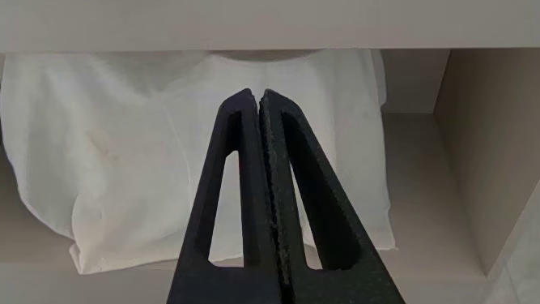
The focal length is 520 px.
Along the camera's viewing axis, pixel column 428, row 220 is 84.2 centimeters out.
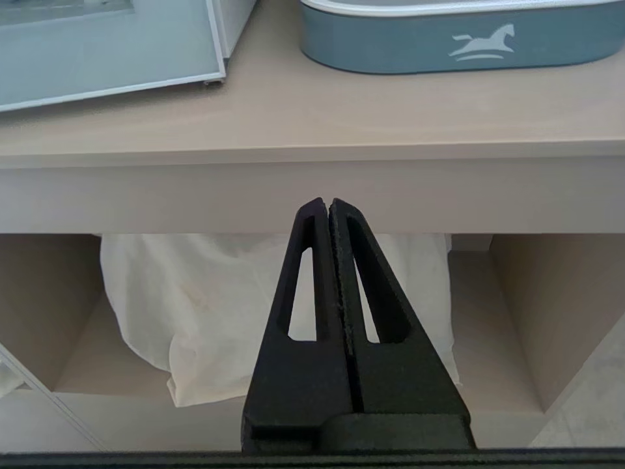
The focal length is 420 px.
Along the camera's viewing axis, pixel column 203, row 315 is 64.8 centimeters out.
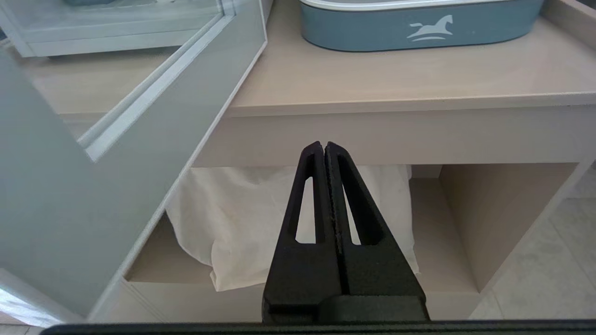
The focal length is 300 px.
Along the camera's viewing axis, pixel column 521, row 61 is 35.4 centimeters out.
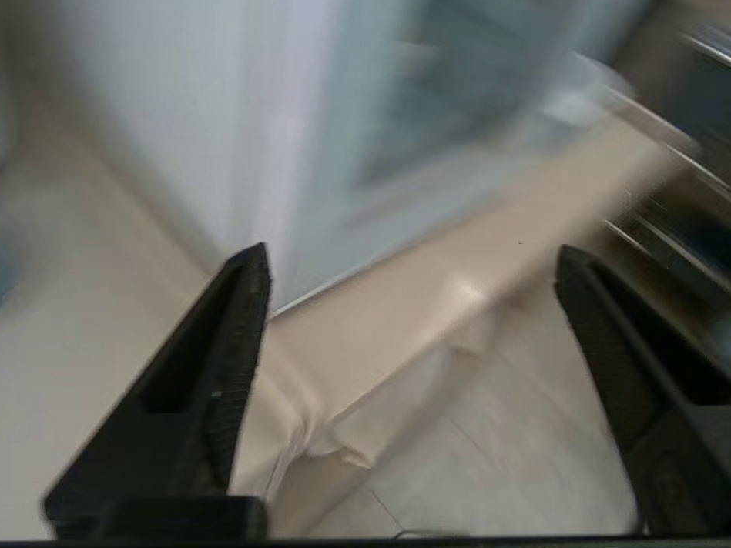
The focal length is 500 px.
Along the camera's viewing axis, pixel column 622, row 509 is 143.2 centimeters out.
